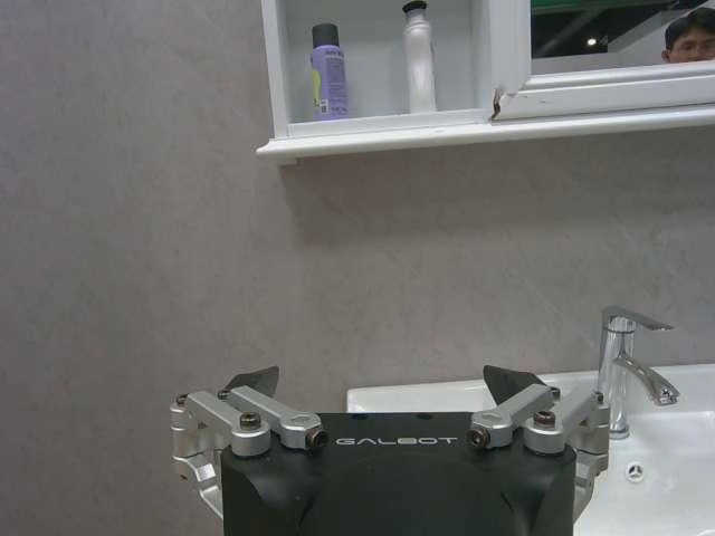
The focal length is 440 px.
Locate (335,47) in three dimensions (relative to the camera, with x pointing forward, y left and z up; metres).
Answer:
(0.562, 0.029, 0.290)

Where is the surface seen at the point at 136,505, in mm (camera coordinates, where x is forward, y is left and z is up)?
(777, 394, -414)

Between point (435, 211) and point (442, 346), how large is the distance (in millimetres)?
217

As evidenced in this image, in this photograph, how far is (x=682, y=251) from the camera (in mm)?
677

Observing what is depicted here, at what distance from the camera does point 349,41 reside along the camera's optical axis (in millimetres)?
638

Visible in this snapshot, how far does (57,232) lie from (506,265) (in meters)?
0.71

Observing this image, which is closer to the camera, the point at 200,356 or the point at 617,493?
the point at 617,493

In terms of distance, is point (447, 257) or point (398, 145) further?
point (447, 257)

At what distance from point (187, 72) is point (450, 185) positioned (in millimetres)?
429

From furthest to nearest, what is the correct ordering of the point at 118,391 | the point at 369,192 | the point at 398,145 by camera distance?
the point at 118,391 → the point at 369,192 → the point at 398,145

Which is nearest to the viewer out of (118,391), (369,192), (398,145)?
(398,145)

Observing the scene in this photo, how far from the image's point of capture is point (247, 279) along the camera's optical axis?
70.2 centimetres

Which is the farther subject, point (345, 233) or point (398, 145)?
point (345, 233)

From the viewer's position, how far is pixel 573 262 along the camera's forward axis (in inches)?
26.88

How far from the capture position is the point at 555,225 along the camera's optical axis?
673 millimetres

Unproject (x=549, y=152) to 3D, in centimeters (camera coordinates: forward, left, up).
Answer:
(65.5, -28.6, 18.1)

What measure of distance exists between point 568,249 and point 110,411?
0.80 meters

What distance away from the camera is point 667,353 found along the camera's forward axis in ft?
2.31

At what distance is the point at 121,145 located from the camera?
0.67 metres

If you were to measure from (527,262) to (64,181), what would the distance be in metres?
0.73

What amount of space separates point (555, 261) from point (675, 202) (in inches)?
7.83

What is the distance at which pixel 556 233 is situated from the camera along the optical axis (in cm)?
67.6

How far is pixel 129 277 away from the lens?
70.6cm
